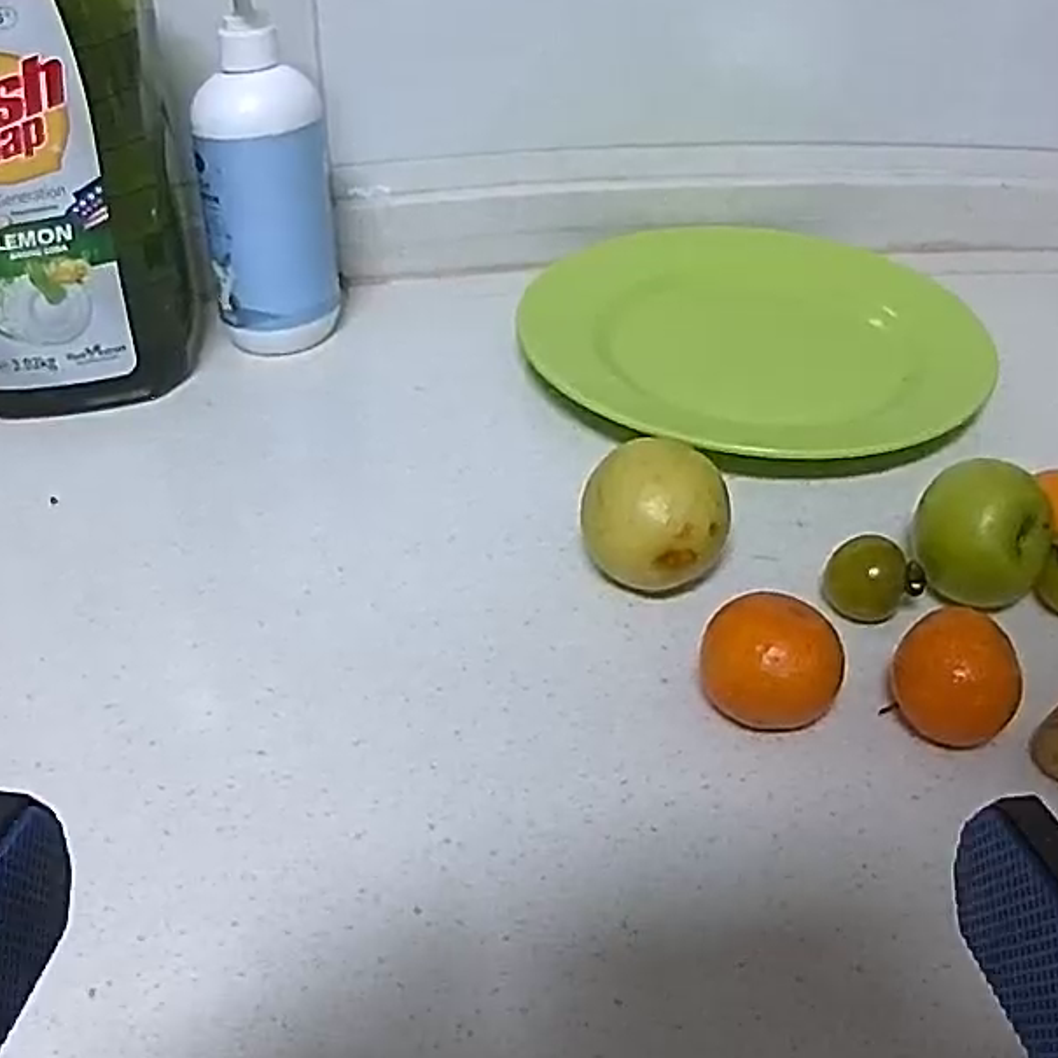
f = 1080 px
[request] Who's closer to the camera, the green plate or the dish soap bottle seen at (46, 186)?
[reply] Looking at the green plate and the dish soap bottle seen at (46, 186), the camera sits closer to the dish soap bottle.
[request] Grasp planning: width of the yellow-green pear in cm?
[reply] The yellow-green pear measures 4.8 centimeters across.
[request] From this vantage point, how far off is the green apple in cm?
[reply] Relative to the camera, the green apple sits at a depth of 32.0 centimeters.
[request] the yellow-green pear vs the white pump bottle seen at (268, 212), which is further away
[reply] Between the yellow-green pear and the white pump bottle seen at (268, 212), the one lying at greater depth is the white pump bottle.
